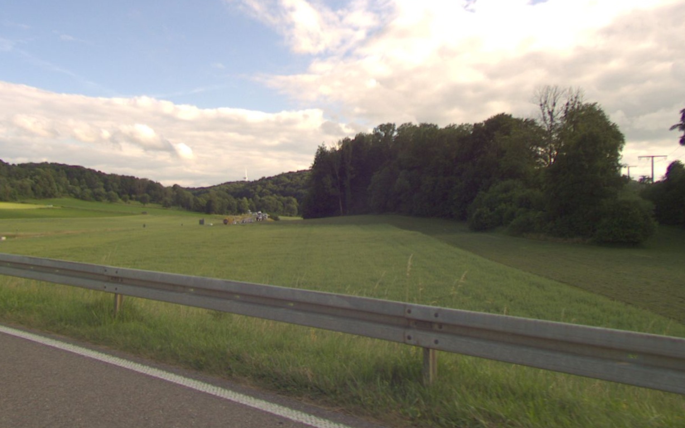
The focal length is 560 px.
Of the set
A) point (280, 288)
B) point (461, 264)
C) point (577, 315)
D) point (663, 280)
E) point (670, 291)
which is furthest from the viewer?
point (461, 264)

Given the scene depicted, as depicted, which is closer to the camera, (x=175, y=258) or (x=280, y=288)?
(x=280, y=288)

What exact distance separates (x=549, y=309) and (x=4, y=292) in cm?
3283

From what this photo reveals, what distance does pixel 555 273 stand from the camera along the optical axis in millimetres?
63845

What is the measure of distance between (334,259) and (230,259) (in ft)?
41.9

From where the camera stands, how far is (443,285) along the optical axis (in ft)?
155

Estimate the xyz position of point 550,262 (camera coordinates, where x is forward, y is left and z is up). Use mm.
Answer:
(74089, -26410, -5950)

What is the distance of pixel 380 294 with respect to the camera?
43.0 m

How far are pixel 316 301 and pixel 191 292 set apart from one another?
9.90 meters

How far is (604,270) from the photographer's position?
2565 inches

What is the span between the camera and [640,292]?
4993cm

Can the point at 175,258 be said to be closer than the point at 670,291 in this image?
No

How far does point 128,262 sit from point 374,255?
101ft

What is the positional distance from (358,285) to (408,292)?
4.70 metres

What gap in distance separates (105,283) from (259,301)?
1656 centimetres

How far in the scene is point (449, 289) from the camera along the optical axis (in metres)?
44.6

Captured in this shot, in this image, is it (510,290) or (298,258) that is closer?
(510,290)

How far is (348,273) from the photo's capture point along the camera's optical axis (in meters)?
56.4

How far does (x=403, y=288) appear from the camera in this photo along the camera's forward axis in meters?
45.7

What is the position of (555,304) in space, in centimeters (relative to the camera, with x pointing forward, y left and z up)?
(3881, -1410, -585)

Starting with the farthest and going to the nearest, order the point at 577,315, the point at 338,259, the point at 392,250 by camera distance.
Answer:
the point at 392,250 → the point at 338,259 → the point at 577,315

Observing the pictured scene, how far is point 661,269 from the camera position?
65.5 meters

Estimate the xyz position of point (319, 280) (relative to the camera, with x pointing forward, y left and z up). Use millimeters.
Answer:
(49686, 2162, -5747)
